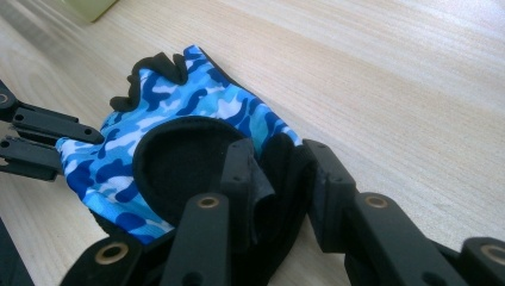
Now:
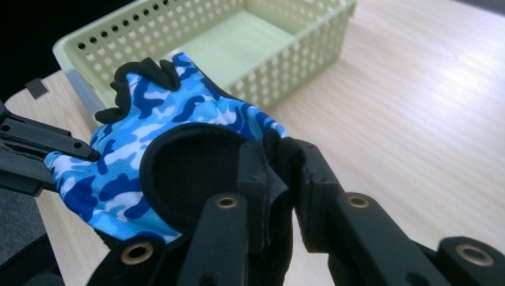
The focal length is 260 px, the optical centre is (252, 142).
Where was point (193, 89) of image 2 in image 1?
moved
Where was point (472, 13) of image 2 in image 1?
out of view
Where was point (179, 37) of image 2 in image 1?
out of view
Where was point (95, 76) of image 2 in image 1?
out of view
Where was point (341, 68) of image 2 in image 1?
out of view
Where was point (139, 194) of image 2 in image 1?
moved
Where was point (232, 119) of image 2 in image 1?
moved
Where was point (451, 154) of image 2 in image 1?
out of view
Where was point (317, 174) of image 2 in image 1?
on the gripper
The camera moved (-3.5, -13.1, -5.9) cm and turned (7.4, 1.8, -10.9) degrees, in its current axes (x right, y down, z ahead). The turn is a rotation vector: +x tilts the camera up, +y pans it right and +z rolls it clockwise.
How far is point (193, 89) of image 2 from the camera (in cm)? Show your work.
Match in image 1: it moved, so can't triangulate
Estimated depth ≈ 10.8 cm
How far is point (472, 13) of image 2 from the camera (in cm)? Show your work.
Match in image 1: out of view, so can't triangulate
Estimated depth ≈ 35.7 cm
